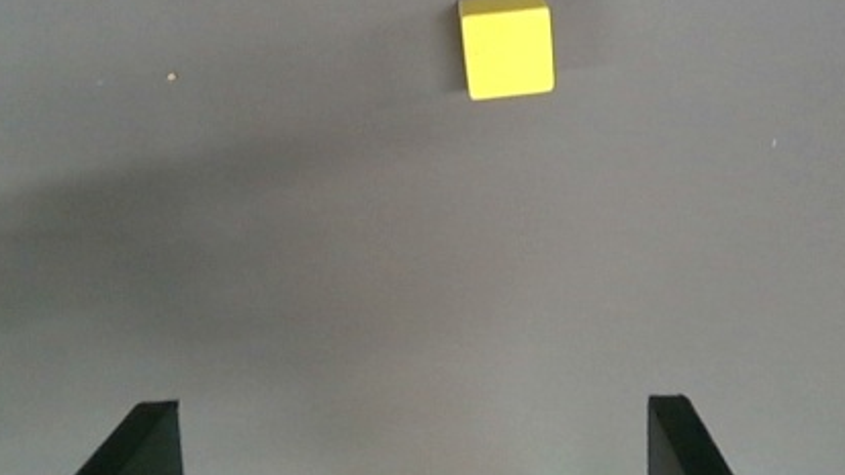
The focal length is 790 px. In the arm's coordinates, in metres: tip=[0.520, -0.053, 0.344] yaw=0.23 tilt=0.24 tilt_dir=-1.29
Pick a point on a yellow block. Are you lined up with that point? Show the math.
Yellow block: pixel (506, 27)
Where the gripper would land: (436, 26)
Gap right in the image ≈ 0.040 m
Gap up in the image ≈ 0.009 m
Image right, in the arm's axes = (cos(yaw), sin(yaw)) = (cos(0.23), sin(0.23)) = (0.974, 0.228)
Image up, in the arm's axes = (-sin(yaw), cos(yaw)) = (-0.228, 0.974)
Move = gap right × image right + gap up × image up = 0.040 × (0.974, 0.228) + 0.009 × (-0.228, 0.974) = (0.037, 0.018) m
Goal = tip + move = (0.520, -0.053) + (0.037, 0.018) = (0.557, -0.035) m
Distance to move = √(0.037² + 0.018²) = 0.041 m
Lined up (within 0.02 m)? 0.041 ≥ 0.02, so no
